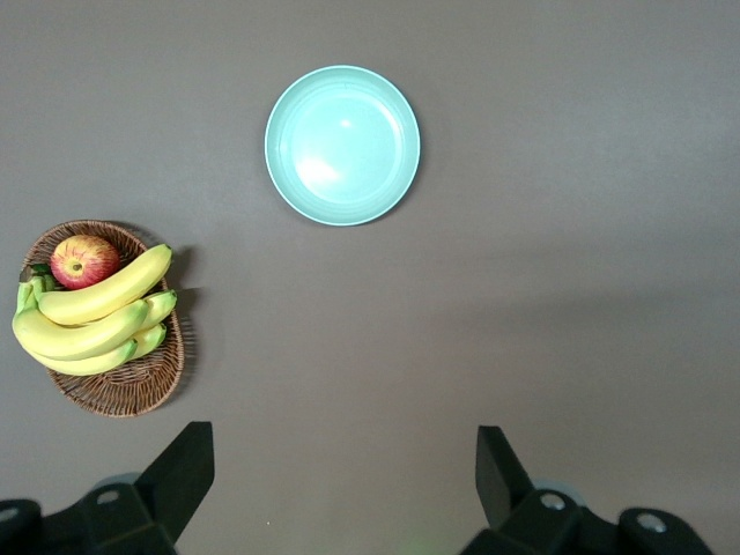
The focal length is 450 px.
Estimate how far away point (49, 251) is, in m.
0.596
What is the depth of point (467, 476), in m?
0.664
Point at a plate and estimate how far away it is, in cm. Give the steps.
Location: (342, 143)
Edge pixels: (342, 66), (342, 224)
Apparent size = 224 − 66 = 158 px
Actual size ≈ 19.7 cm
Depth = focal length × actual size ÷ apparent size = 450 × 19.7 ÷ 158 = 56.1 cm
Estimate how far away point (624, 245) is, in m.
0.602
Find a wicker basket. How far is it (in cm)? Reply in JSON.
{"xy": [132, 390], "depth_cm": 64.4}
